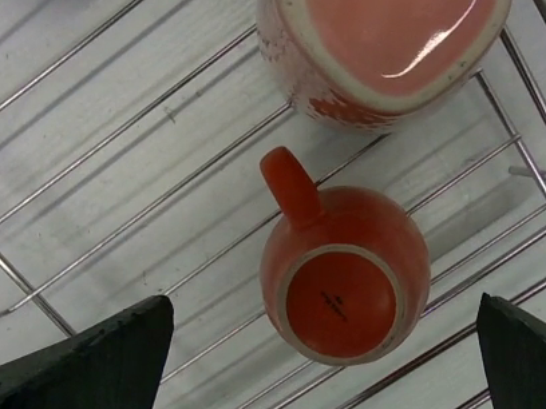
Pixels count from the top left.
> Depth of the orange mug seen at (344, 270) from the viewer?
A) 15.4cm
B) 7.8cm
A)
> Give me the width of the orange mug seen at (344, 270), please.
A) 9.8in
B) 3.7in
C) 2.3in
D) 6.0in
C)
